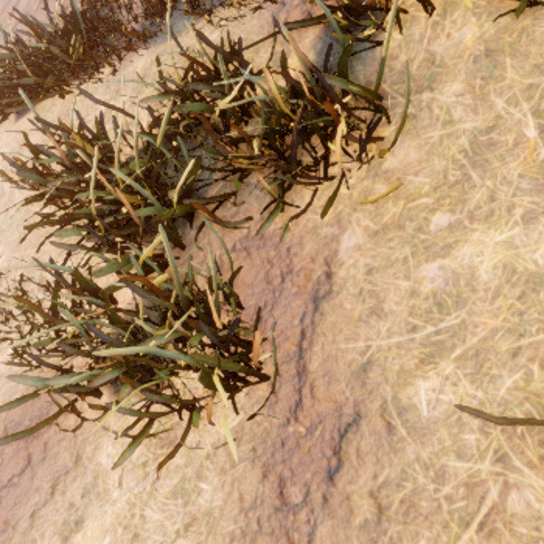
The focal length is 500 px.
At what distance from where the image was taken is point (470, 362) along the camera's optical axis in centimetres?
351

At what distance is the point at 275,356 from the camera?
13.5 feet

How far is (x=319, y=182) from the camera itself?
471 centimetres

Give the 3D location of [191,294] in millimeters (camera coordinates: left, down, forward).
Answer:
(690, 169, 4636)

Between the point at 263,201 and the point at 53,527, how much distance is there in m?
3.39

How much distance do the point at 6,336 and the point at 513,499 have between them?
5.80m

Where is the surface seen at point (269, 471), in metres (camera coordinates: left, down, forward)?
(-0.01, 1.48, 4.08)

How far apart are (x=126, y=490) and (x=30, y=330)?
2.49 meters

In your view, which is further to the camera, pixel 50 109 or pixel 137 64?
pixel 50 109

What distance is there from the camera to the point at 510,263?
3.54 m

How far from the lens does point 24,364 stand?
5.84 metres

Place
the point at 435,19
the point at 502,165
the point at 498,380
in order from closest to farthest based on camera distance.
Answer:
1. the point at 498,380
2. the point at 502,165
3. the point at 435,19

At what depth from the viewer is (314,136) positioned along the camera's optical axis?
4996 mm

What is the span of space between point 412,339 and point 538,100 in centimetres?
221

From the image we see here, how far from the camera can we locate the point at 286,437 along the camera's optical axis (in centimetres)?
410

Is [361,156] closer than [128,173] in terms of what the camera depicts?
Yes

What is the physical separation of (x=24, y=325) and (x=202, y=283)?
265 centimetres

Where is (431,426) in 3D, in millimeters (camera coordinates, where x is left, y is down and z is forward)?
(-1114, 1042, 3529)

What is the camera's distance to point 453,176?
399 centimetres

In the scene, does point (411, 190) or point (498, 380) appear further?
point (411, 190)

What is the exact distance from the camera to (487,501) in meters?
3.20

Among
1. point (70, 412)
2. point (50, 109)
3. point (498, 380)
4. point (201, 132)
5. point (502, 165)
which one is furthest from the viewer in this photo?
point (50, 109)

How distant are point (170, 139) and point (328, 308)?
9.30ft
